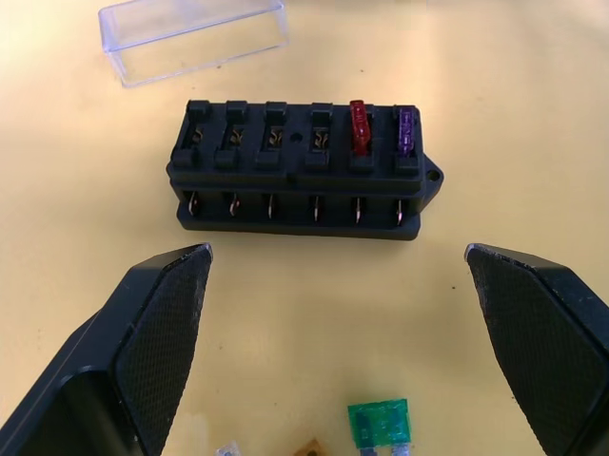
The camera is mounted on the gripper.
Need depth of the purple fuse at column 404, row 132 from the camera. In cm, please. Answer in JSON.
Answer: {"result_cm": 12.4}
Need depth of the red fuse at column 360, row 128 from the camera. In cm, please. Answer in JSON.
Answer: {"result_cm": 12.5}
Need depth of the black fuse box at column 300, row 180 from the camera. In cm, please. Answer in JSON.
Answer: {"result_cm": 12.5}
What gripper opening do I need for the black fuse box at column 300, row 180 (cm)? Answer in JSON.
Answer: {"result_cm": 4.8}
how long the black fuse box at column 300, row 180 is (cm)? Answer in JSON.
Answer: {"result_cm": 9.8}
